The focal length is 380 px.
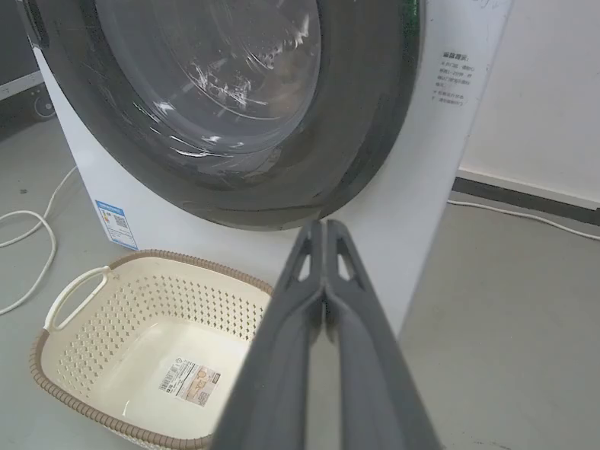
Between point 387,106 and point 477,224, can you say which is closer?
point 387,106

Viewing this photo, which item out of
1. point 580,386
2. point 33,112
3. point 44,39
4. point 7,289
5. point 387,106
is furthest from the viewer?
point 33,112

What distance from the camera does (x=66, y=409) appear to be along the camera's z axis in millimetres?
592

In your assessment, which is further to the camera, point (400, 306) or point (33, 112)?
point (33, 112)

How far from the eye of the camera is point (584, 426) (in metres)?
0.559

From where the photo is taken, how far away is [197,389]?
2.012 ft

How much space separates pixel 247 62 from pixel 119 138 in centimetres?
22.9

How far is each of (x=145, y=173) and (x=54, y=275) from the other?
0.405 metres

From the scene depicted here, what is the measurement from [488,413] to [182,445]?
0.476m

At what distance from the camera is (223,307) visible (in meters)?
0.650

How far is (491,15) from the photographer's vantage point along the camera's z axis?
0.327 meters

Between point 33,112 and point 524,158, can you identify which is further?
point 33,112

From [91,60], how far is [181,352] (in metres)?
0.475

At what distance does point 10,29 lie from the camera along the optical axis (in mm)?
1105

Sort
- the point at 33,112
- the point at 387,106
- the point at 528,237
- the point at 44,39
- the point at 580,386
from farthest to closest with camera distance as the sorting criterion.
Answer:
1. the point at 33,112
2. the point at 528,237
3. the point at 580,386
4. the point at 44,39
5. the point at 387,106

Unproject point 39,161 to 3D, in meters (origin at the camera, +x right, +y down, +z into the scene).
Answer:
(-0.756, -0.187, 1.129)

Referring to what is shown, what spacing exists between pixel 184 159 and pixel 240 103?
11.1 cm

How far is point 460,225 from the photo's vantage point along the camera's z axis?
91.5 cm

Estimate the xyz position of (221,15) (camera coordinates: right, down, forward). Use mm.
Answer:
(-94, -254, 468)

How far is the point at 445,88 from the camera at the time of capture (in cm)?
37.7

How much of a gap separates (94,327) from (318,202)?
16.74 inches

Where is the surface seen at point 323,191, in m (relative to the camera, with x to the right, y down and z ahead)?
(0.029, -0.040, 0.441)

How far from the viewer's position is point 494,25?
33.0 cm
